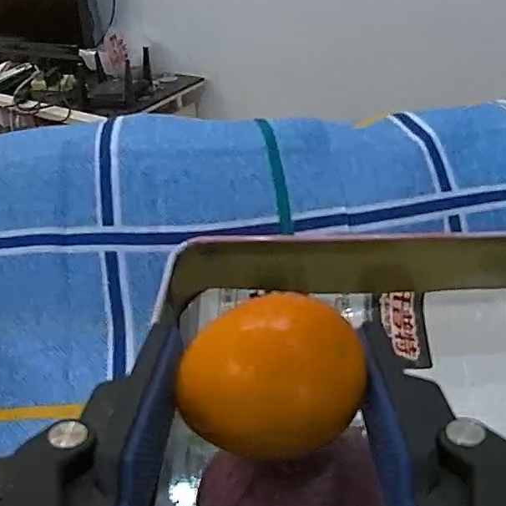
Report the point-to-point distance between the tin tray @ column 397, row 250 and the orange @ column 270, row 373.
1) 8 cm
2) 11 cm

2) 11 cm

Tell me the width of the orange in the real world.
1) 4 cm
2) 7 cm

1) 4 cm

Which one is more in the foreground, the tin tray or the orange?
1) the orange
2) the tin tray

1) the orange

